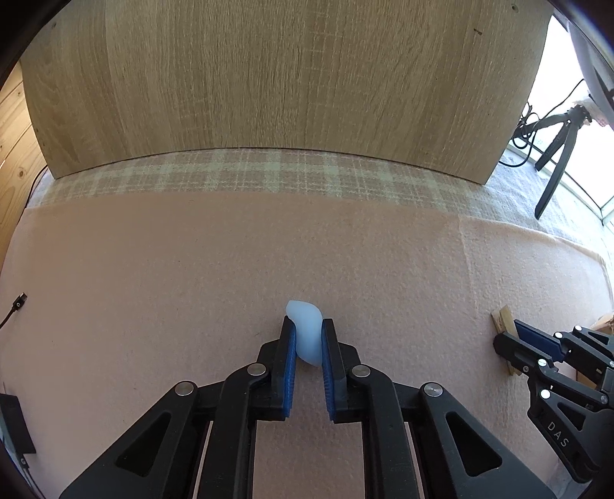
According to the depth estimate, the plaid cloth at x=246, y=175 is 15.1 centimetres from the camera.
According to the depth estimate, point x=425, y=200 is 15.9 centimetres from the camera.
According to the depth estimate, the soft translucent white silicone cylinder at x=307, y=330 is 10.6 centimetres from the camera.
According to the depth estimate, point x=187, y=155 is 15.7 centimetres from the camera.
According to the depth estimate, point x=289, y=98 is 13.2 centimetres from the camera.
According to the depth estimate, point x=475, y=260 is 14.1 centimetres from the camera.
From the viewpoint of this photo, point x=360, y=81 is 12.0 centimetres away.
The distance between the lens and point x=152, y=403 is 8.7 centimetres.
